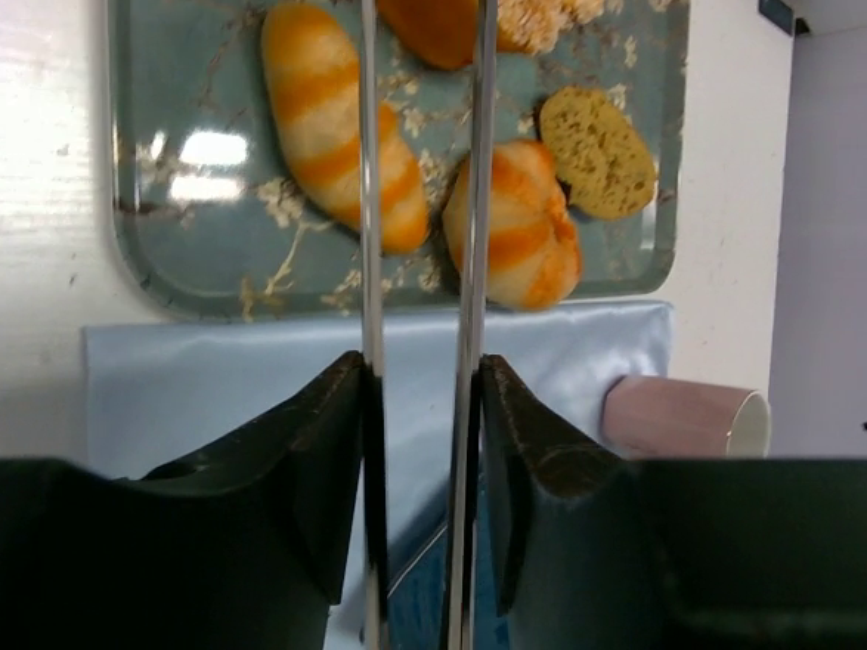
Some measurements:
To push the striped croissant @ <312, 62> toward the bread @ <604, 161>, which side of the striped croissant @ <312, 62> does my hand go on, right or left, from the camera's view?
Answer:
left
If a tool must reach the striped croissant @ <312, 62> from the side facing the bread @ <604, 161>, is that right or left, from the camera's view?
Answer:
right
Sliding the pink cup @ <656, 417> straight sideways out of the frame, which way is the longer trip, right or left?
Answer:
left
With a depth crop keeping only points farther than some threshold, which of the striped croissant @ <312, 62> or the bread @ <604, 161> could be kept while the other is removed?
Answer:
the bread
